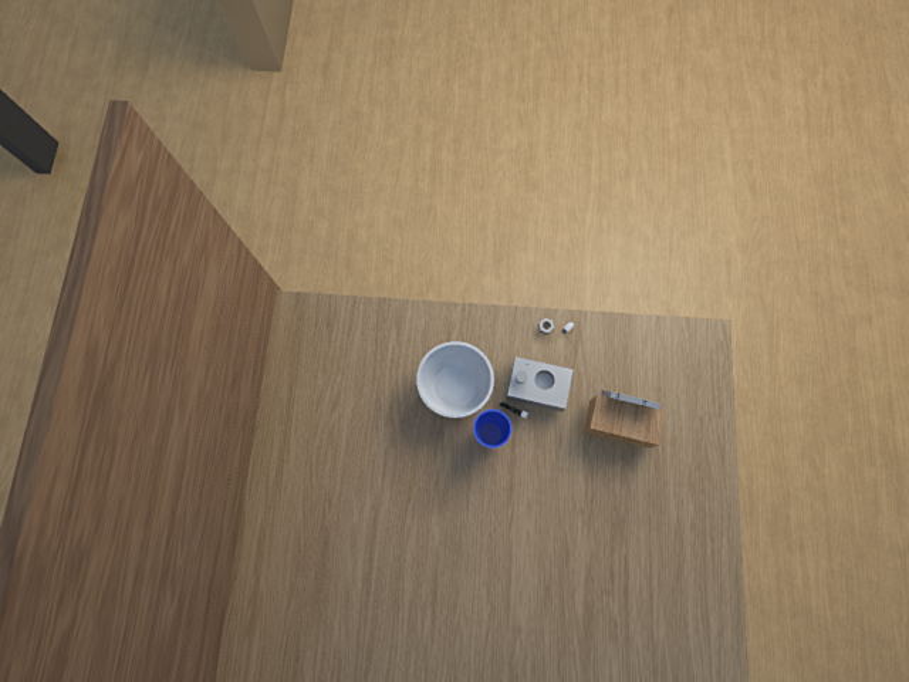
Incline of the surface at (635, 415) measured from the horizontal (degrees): 0
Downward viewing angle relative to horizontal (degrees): 75
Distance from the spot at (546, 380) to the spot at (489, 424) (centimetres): 13.3
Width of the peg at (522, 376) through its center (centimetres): 2.1
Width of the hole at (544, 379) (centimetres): 3.7
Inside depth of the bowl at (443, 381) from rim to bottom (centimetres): 6.4
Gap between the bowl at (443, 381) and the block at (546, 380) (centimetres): 3.3
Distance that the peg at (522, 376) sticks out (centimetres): 1.6
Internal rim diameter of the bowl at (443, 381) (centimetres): 12.6
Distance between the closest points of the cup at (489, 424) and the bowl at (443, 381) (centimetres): 0.9
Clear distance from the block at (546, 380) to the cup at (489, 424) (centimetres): 4.4
